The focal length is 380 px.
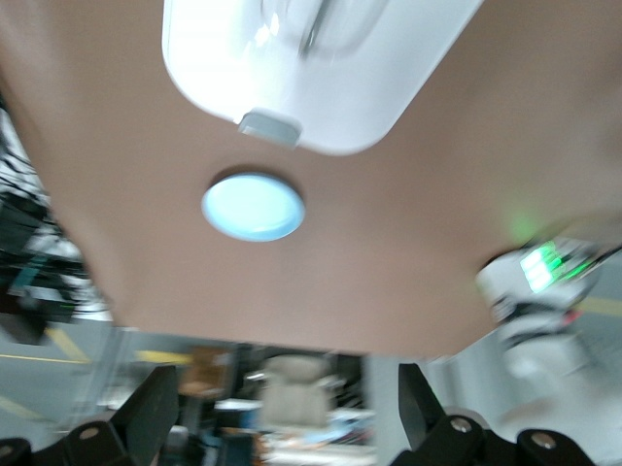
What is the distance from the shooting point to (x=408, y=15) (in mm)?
314

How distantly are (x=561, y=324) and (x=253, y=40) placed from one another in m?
0.783

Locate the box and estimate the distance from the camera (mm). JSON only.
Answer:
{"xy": [368, 88], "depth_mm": 369}

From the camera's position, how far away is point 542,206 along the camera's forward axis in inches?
28.50

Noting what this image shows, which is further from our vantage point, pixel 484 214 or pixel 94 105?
pixel 484 214

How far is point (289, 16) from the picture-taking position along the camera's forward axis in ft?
1.035

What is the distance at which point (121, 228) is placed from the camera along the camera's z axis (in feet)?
2.719

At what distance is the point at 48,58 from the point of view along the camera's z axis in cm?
51.5

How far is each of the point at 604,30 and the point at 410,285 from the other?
2.179 feet

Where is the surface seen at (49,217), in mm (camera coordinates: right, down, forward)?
(-572, -36, 807)

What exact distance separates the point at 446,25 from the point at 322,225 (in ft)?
1.676

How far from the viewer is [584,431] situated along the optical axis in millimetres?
655

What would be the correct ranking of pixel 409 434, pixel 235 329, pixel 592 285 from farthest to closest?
pixel 235 329
pixel 592 285
pixel 409 434

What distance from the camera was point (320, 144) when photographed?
42.0 cm

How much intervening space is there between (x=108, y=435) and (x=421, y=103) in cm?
55.7

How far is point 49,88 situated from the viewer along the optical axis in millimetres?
553

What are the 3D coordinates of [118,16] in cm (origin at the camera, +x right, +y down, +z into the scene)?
(-24.5, -27.5, 46.7)

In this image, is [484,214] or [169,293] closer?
[484,214]
